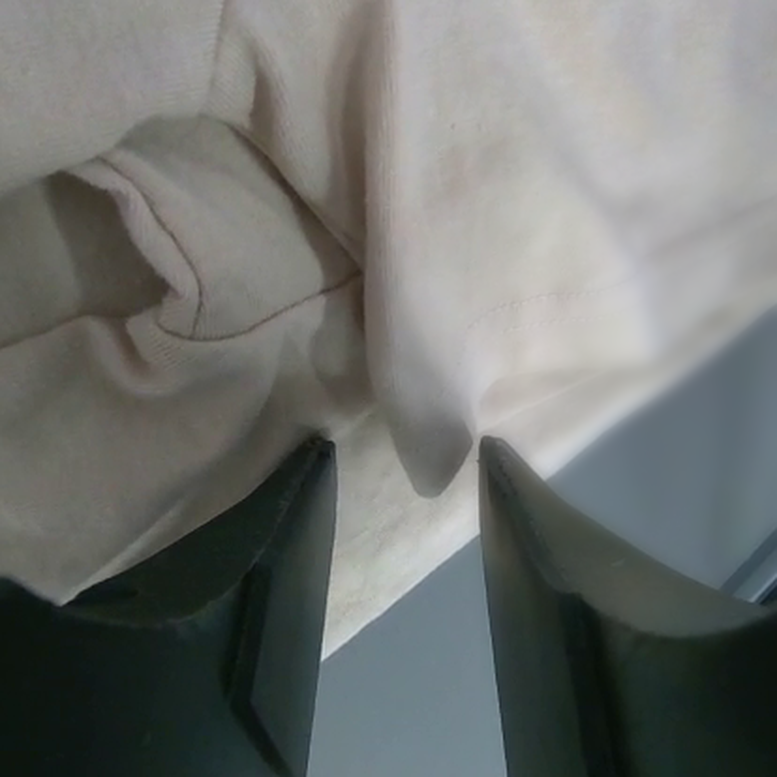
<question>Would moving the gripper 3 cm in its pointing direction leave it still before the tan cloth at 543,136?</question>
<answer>Yep</answer>
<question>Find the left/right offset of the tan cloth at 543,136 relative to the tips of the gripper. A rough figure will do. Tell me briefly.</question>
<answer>Estimate: 3 cm right.</answer>
